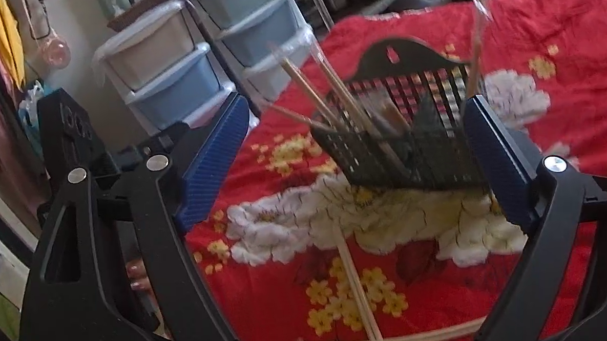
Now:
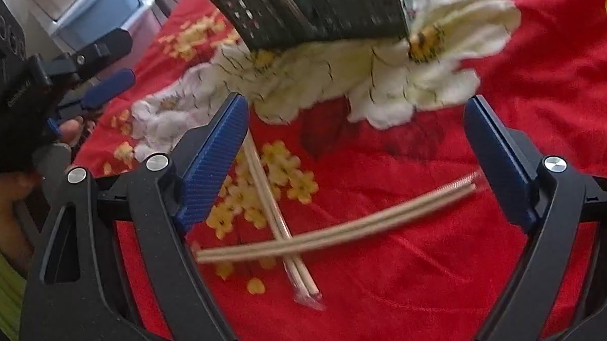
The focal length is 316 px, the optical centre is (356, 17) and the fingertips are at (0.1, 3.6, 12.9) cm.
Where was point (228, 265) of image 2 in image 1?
out of view
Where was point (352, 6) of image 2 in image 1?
[447, 166]
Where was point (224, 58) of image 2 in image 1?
[325, 187]
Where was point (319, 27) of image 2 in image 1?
[415, 176]
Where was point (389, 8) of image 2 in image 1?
[477, 171]
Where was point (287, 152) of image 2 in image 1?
[384, 277]
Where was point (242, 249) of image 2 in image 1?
out of view
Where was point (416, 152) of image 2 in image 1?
[487, 285]
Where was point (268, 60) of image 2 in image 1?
[368, 198]
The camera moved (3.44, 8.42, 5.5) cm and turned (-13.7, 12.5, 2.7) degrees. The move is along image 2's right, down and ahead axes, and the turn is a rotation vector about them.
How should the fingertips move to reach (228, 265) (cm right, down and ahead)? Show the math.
Same point in image 1: out of view, so can't triangulate
Depth by eye ≈ 15.4 cm
Right of the camera ≈ -8.9 cm
Down from the camera ≈ 17.2 cm
Offset = (right, down, depth) − fingertips = (-8.9, 17.2, 15.4) − (0.1, 3.6, 12.9) = (-9.0, 13.6, 2.5) cm
If I closed now, would that point be between the fingertips? no
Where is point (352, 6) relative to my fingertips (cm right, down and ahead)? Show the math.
Same point in image 1: (447, 166)
Lens distortion: too large to triangulate
Depth by eye ≈ 26.1 cm
Right of the camera = (x − centre x) × depth ÷ focal length = (352 − 356) × 26.1 ÷ 316 = -0.3 cm
Down from the camera = (y − centre y) × depth ÷ focal length = (6 − 17) × 26.1 ÷ 316 = -0.9 cm
Offset = (right, down, depth) − fingertips = (-0.3, -0.9, 26.1) − (0.1, 3.6, 12.9) = (-0.4, -4.5, 13.2) cm
If I closed now, would that point be between the fingertips? no
